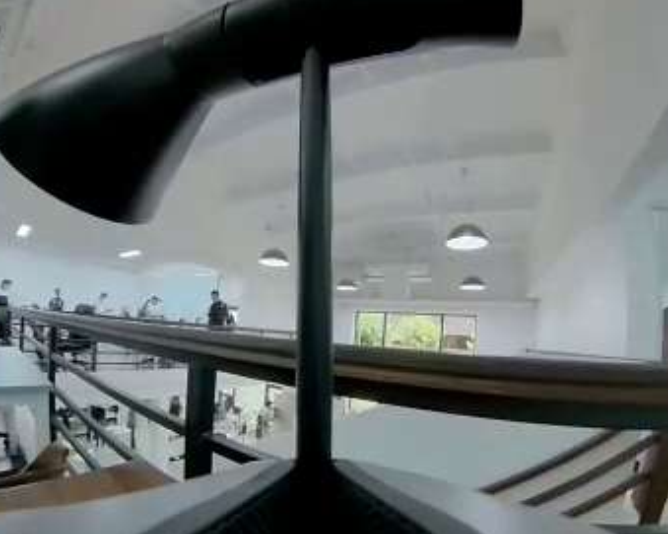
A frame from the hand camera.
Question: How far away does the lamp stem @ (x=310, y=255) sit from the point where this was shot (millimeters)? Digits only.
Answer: 112

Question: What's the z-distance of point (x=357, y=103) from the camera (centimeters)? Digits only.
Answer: 352.1

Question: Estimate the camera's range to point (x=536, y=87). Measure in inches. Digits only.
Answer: 111.8

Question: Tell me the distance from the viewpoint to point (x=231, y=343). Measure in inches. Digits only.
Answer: 21.0

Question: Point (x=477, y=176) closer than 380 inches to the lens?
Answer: Yes

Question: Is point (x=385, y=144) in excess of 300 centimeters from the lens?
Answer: Yes

